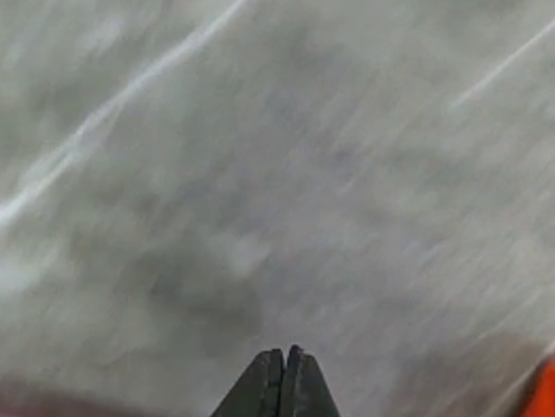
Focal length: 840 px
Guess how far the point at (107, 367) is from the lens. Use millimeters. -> Depth: 145 mm.
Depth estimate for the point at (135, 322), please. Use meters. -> 0.144 m or so.
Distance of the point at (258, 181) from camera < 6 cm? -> Nope
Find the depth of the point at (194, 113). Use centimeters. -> That's 13.5 cm.
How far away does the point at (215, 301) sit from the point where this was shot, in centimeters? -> It's about 14.9 cm away.
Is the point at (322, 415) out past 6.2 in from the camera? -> Nope
